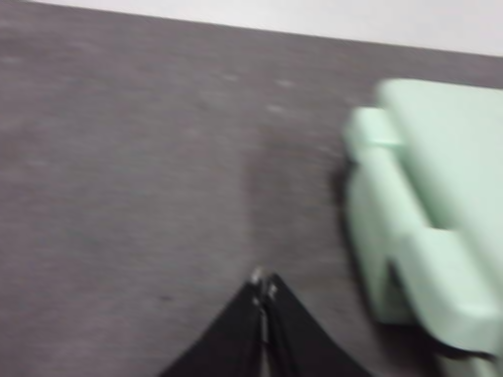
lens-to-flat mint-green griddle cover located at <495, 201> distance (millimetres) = 215
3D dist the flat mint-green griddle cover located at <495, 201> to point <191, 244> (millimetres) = 177
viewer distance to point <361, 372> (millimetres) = 76
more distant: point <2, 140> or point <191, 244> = point <2, 140>
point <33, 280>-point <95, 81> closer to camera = point <33, 280>
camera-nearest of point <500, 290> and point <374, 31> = point <500, 290>
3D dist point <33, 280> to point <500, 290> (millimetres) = 234
